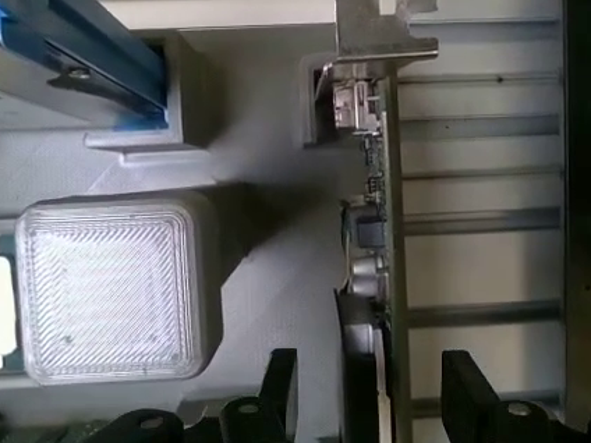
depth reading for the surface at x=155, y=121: 0.185 meters
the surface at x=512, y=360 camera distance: 0.230 meters
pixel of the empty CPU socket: empty CPU socket not visible
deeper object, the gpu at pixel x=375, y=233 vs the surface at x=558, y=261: the surface at x=558, y=261
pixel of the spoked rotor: not visible
